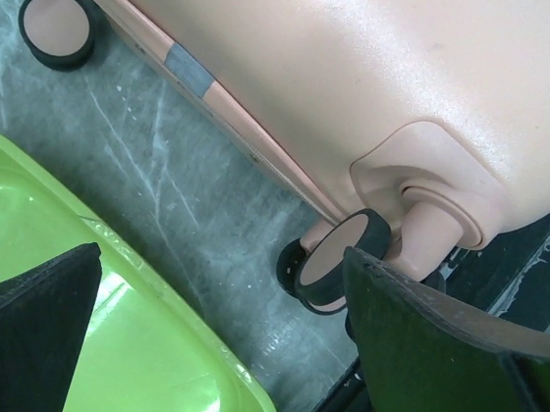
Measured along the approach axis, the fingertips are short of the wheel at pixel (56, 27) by 22.5 centimetres.
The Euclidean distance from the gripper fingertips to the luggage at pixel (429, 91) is 10.6 centimetres.
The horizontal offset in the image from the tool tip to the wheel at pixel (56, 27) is 13.4 centimetres to the left.
